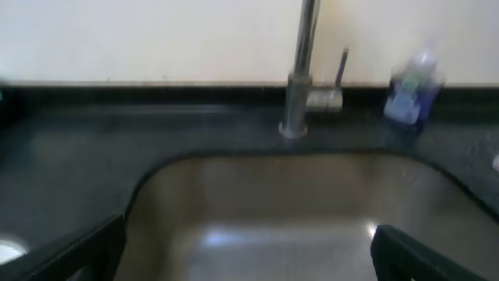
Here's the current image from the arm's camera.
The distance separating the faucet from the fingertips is 30 cm.
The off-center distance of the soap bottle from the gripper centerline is 24 cm right.
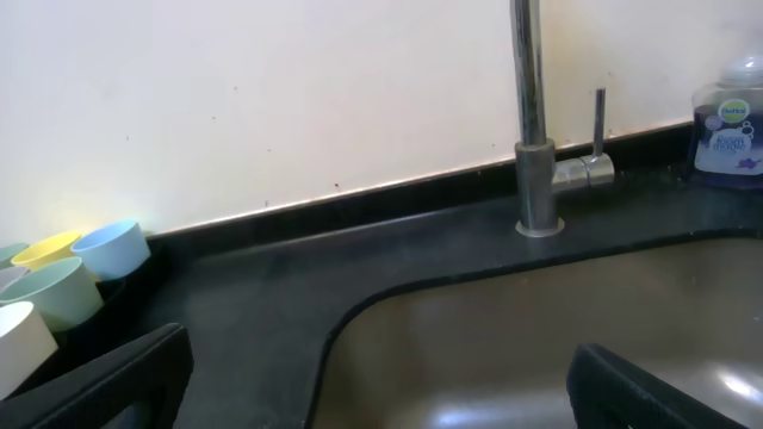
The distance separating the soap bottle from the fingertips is 43 cm.
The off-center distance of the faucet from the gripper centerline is 13 cm right.
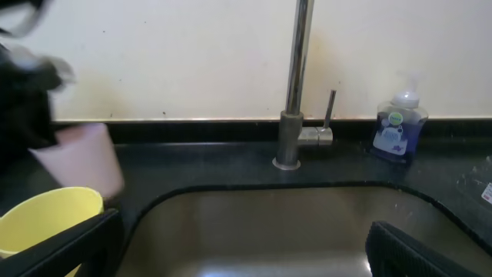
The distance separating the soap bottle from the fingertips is 41 cm.
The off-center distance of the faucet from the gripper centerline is 6 cm right.
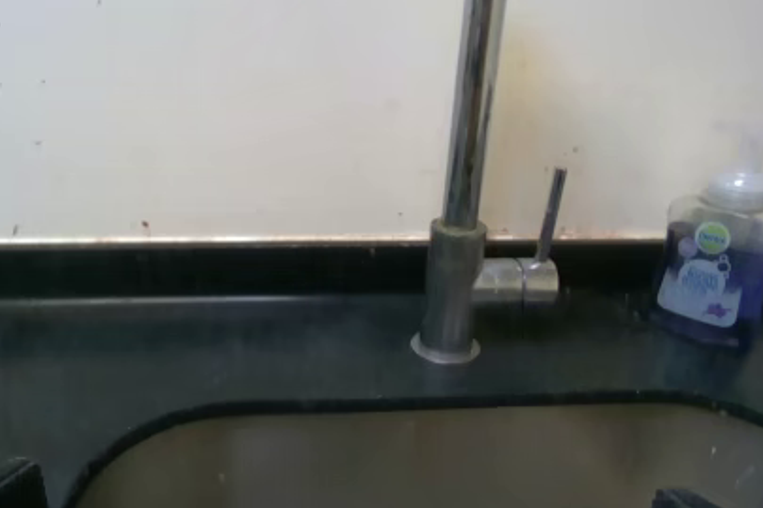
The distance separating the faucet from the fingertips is 30 cm.
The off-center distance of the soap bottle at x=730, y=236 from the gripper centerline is 24 cm right.
